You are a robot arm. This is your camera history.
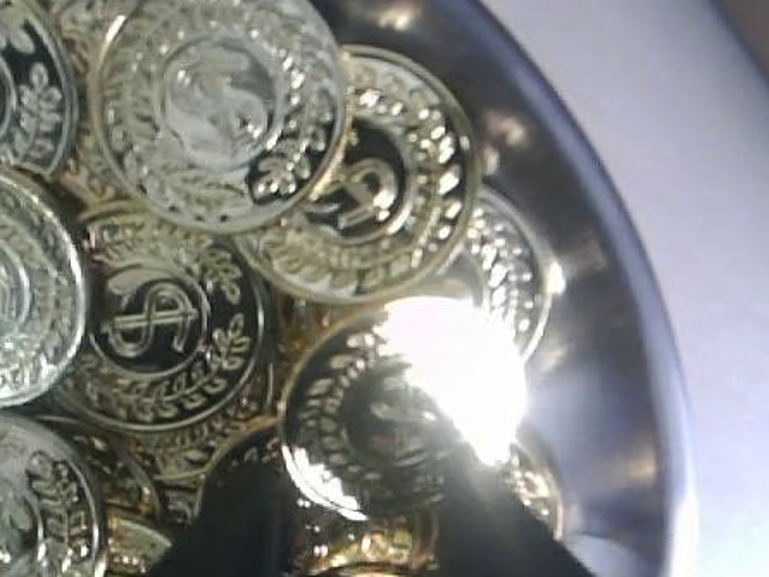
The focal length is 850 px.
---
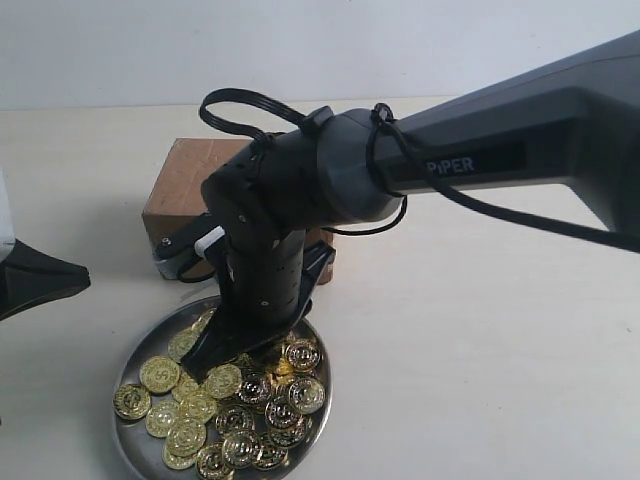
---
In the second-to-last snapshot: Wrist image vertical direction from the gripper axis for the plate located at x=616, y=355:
up
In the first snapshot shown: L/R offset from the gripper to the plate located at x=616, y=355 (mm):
right by 33
